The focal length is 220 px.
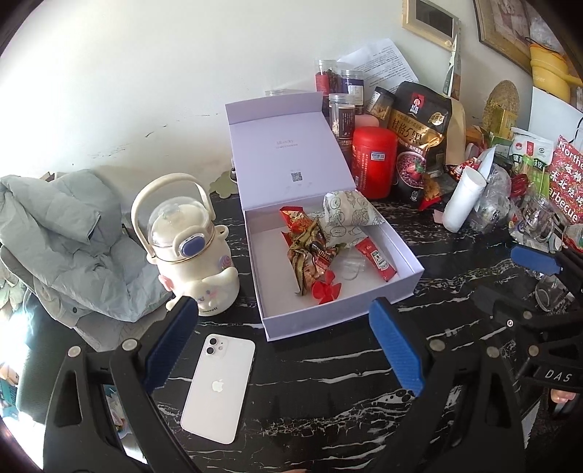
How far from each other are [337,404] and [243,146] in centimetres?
47.2

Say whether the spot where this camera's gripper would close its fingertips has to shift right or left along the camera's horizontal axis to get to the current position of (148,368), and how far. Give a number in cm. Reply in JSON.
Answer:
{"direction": "left", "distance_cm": 4.8}

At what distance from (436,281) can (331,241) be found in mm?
195

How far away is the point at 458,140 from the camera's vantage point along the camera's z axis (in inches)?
15.67

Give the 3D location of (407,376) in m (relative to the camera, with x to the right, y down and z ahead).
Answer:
(0.046, 0.053, 0.061)

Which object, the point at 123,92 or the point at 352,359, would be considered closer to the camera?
the point at 352,359

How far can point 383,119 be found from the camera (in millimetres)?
487

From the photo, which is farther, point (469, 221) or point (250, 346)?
point (469, 221)

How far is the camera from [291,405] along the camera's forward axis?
0.201 meters

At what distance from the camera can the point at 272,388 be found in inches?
8.62

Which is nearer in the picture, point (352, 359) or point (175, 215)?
point (175, 215)

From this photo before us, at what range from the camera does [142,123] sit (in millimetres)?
541

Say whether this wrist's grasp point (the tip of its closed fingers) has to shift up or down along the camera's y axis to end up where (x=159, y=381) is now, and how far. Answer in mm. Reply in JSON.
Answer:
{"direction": "down", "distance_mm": 21}

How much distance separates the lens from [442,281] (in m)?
0.300

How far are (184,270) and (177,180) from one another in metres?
0.098

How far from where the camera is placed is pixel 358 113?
0.484m

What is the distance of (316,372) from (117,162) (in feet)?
2.801

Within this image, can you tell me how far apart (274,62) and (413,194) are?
1.611 feet

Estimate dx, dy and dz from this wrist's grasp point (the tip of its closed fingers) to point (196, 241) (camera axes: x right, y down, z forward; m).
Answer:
(-0.089, -0.026, 0.084)

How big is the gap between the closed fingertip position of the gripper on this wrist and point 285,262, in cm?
23.9

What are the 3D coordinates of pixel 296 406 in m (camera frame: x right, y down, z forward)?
(0.014, 0.198, 0.200)

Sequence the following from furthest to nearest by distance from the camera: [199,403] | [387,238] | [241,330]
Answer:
1. [387,238]
2. [241,330]
3. [199,403]

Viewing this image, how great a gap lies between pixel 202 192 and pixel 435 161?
567 millimetres

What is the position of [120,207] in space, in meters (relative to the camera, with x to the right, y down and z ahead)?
(-0.629, -0.100, 0.686)

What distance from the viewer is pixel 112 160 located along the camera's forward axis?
0.602 metres

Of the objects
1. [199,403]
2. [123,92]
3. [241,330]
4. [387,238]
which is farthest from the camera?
[123,92]

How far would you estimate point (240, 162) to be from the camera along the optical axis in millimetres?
424
